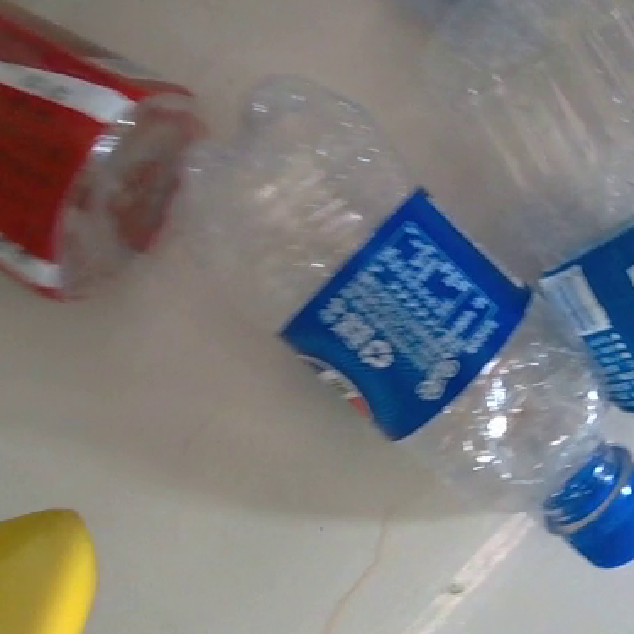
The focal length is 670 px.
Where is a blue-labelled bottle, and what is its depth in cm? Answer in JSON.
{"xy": [345, 262], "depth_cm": 15.4}
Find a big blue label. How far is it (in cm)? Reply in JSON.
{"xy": [416, 313], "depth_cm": 15.6}
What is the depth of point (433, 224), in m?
0.16
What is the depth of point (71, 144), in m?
0.14
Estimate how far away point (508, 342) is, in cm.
16.1
